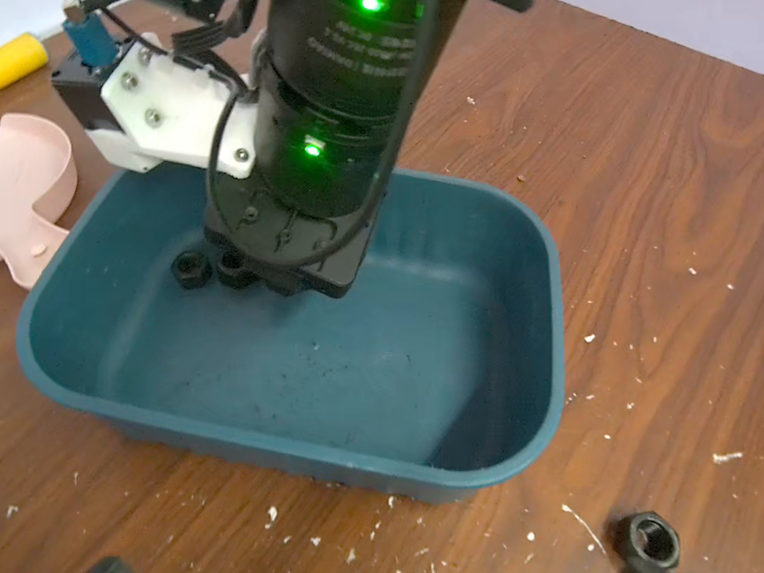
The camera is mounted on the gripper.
The remaining forward travel before the fingers are even with the black nut seen at column 189, row 265 is 226 mm.
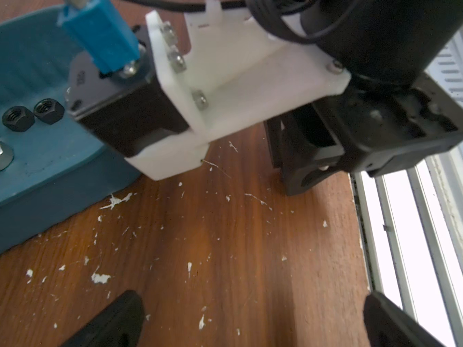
The remaining forward travel before the fingers are even with the black nut seen at column 18, row 118 is 153 mm.
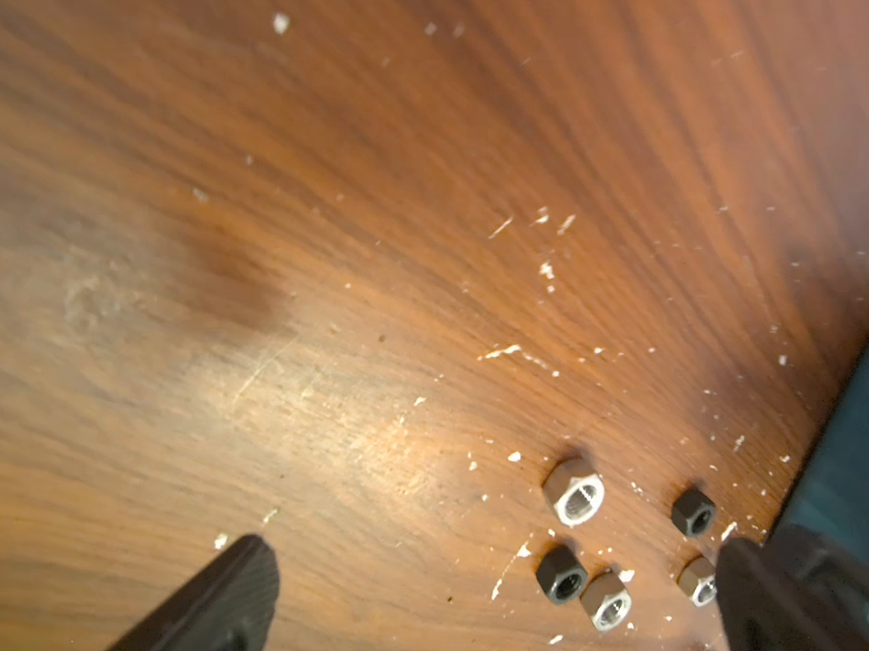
The remaining forward travel before the fingers are even with the black nut seen at column 563, row 576 is 72 mm.
